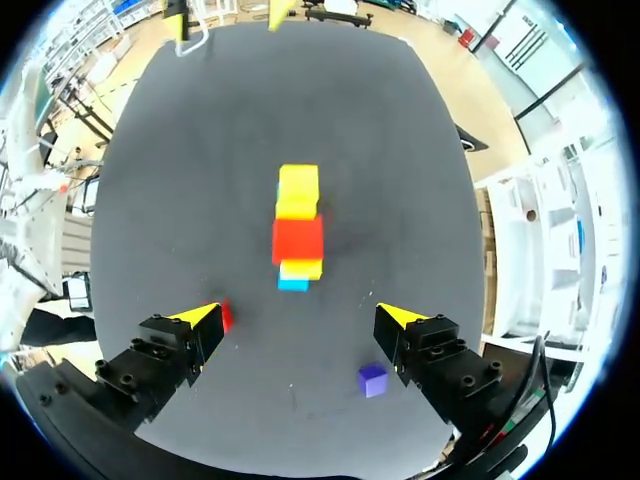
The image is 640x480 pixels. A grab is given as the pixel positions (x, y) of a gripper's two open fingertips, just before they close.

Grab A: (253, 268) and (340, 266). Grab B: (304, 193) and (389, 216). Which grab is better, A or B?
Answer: A

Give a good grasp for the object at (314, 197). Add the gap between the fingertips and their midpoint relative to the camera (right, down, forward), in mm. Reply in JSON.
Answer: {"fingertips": [[263, 224], [329, 223]], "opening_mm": 56, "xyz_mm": [-9, -8, 179]}

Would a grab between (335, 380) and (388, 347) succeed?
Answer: No

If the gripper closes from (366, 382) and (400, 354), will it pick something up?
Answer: No

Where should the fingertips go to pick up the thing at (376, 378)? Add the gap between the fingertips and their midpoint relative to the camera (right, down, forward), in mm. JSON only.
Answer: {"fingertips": [[352, 392], [390, 366]], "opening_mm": 61, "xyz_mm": [84, 190, 216]}

